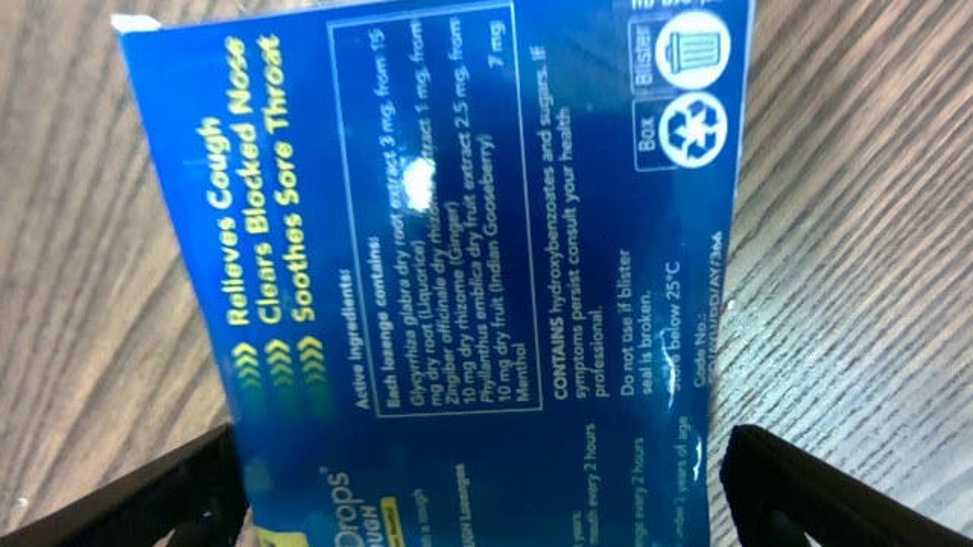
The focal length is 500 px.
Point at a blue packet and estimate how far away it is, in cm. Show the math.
Position in the image: (447, 166)
Edges: (189, 273), (722, 273)
Size in pixels = 722 − 189 = 533 px
Actual size ≈ 7.4 cm
Distance = focal length × actual size / size in pixels = 500 × 7.4 / 533 = 6.9 cm
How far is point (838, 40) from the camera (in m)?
0.085
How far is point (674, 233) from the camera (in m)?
0.064
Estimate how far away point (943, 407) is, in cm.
10.1
